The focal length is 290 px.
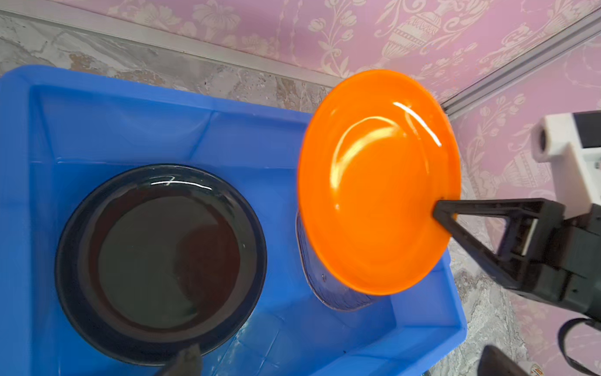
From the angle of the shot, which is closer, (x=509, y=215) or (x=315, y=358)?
(x=509, y=215)

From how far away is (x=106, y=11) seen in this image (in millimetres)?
330

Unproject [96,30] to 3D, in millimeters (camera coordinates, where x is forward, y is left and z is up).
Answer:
(311, 190, 139)

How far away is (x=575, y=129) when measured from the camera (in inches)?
7.93

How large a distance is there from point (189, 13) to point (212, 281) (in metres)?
0.27

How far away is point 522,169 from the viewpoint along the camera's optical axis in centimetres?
60.3

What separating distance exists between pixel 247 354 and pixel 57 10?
0.34 metres

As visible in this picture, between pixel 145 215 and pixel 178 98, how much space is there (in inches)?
3.78

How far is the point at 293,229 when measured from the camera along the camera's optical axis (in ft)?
1.12

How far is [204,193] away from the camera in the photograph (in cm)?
28.4

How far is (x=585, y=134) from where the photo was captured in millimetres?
198

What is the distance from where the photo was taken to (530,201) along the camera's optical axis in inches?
7.67

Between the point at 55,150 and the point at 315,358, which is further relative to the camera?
the point at 315,358

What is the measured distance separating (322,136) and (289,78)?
26.8 cm

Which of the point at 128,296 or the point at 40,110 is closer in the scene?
the point at 40,110

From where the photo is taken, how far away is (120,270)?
0.768ft

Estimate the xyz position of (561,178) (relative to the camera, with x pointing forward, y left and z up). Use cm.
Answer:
(21.3, -21.4, 0.7)

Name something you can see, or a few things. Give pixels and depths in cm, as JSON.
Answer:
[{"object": "orange plate", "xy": [376, 182], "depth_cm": 22.0}, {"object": "blue bin", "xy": [15, 255], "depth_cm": 15.2}]
